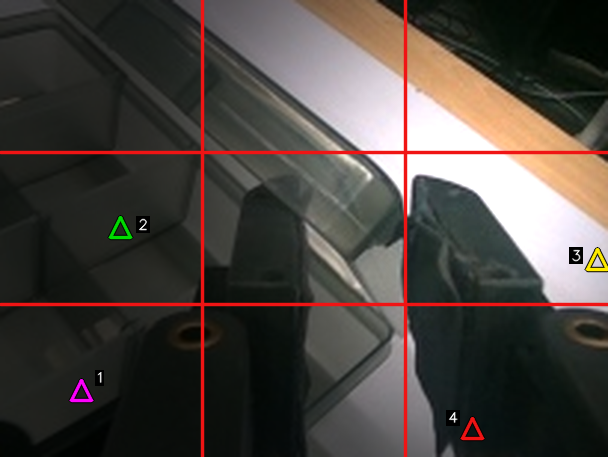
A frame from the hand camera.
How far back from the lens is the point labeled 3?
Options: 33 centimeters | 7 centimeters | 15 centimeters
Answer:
33 centimeters
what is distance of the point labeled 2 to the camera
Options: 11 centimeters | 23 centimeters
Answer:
23 centimeters
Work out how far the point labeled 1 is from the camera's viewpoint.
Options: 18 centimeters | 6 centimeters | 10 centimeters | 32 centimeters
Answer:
18 centimeters
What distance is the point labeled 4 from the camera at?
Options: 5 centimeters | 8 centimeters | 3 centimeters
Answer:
8 centimeters
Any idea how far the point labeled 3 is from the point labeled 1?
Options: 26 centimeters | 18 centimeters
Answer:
26 centimeters
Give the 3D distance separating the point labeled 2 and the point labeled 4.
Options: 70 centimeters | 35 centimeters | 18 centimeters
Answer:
18 centimeters
